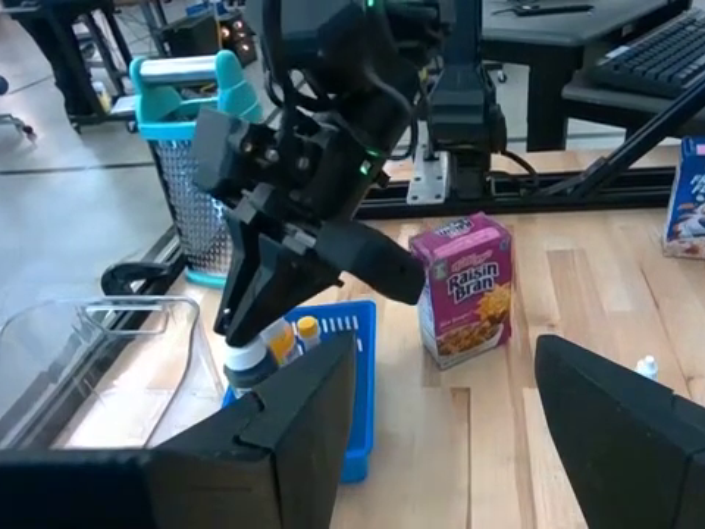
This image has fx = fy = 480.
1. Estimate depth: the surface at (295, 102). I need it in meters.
0.262 m
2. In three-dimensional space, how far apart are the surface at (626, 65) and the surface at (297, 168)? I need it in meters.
0.681 m
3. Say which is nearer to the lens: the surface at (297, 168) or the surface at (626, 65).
The surface at (297, 168)
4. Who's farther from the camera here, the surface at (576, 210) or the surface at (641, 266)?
The surface at (576, 210)
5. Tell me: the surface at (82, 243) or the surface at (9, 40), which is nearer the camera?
The surface at (82, 243)
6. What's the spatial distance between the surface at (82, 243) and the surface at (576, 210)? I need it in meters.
2.471 m
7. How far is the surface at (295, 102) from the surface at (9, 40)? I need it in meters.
5.843 m
